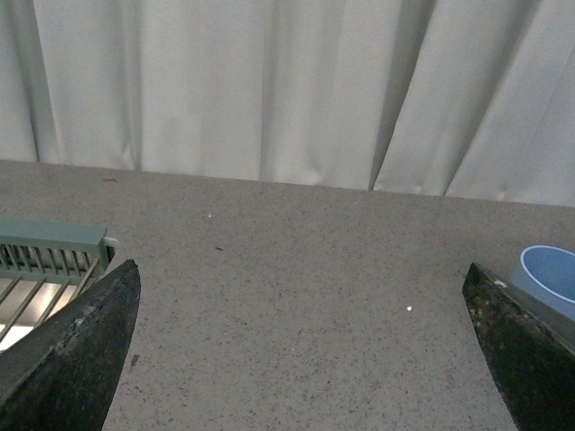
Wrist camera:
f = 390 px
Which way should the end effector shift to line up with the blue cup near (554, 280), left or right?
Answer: To bring the tool in line with the blue cup near (554, 280), nudge it right.
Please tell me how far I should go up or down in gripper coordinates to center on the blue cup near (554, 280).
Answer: The TCP, moving up or down in the end effector's frame to center on the blue cup near (554, 280), needs to go 205 mm down.
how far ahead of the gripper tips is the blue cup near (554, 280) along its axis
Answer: The approach-axis offset between the TCP and the blue cup near (554, 280) is 233 mm.
